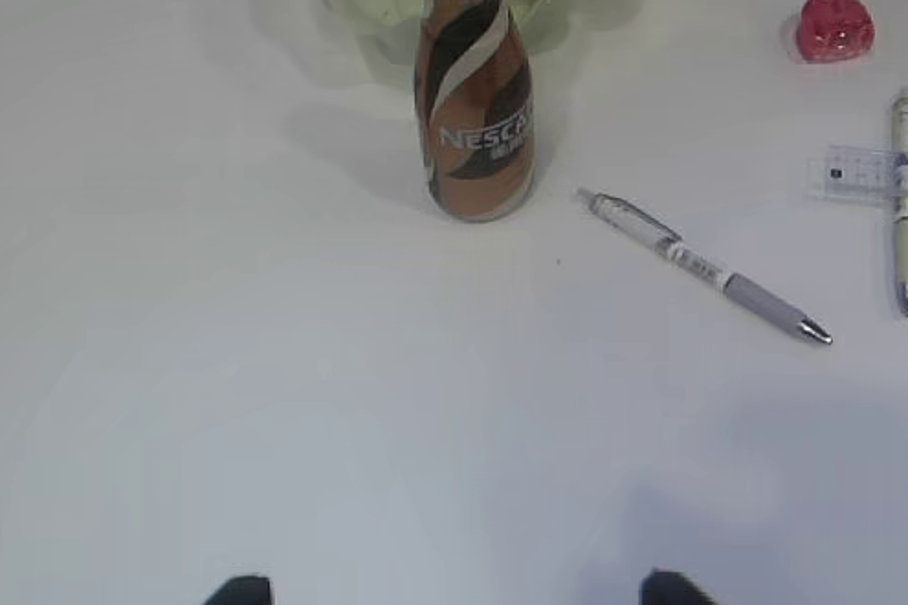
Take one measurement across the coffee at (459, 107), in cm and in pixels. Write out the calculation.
True span ≈ 5.6 cm
Edge pixels: (415, 107), (532, 107)
Span in pixels = 532 - 415 = 117 px
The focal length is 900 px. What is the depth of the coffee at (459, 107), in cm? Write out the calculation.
Depth = focal length · true span / span in pixels = 900 · 5.6 / 117 = 43.1 cm
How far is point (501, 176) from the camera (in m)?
0.45
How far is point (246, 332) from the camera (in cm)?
46.5
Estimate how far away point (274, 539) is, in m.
0.41
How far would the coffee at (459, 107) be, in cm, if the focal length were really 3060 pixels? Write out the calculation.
Depth = focal length · true span / span in pixels = 3060 · 5.6 / 117 = 146.5 cm
